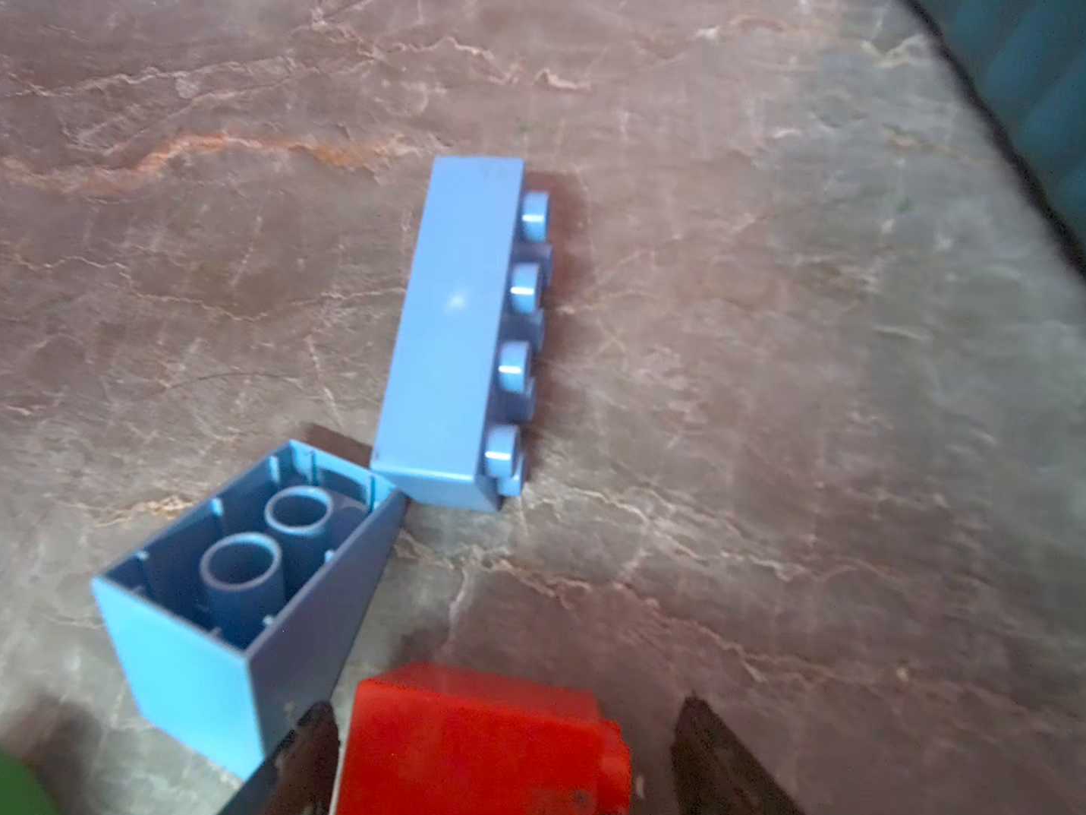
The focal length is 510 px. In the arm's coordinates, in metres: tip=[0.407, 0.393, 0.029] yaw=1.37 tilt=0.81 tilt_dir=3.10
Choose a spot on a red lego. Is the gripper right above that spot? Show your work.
Red lego: pixel (482, 788)
Going straight down, the gripper lands at: (493, 734)
Offset right in the picture ≈ 0.002 m
Offset up in the picture ≈ -0.004 m
Picture right, in the arm's axes = (cos(yaw), sin(yaw)) = (cos(1.37), sin(1.37)) = (0.199, 0.980)
Picture up, in the arm's axes = (-sin(yaw), cos(yaw)) = (-0.980, 0.199)
Move = offset right × picture right + offset up × picture up = 0.002 × (0.199, 0.980) + (-0.004) × (-0.980, 0.199) = (0.004, 0.001) m
Target = tip + move = (0.407, 0.393) + (0.004, 0.001) = (0.411, 0.394) m
Length of the move = √(0.004² + 0.001²) = 0.004 m
Lined up (within 0.02 m)? 0.004 < 0.02, so yes
